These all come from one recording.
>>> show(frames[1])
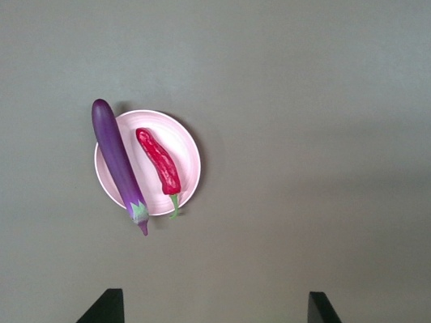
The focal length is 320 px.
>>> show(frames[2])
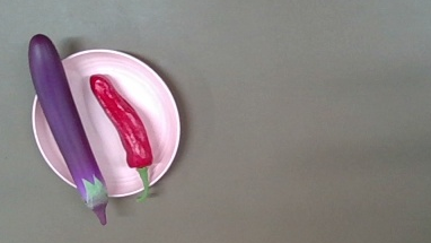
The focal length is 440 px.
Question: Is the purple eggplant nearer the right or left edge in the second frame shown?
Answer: left

